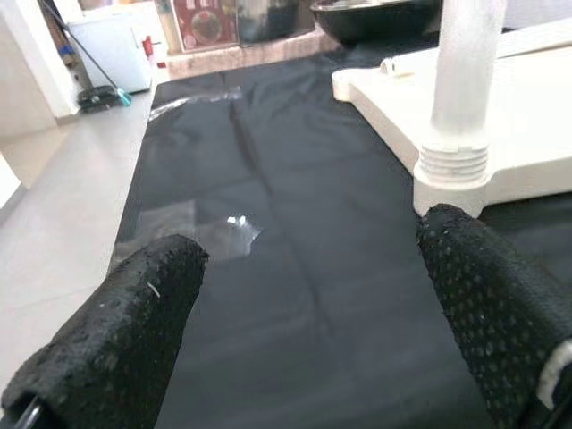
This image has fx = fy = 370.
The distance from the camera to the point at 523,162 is 28.4 cm.
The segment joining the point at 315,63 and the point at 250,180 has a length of 48.7 cm.
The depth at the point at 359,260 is 27.0 cm.
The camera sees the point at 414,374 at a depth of 19.8 cm.
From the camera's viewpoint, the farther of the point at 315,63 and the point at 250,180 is the point at 315,63.
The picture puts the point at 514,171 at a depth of 28.2 cm.
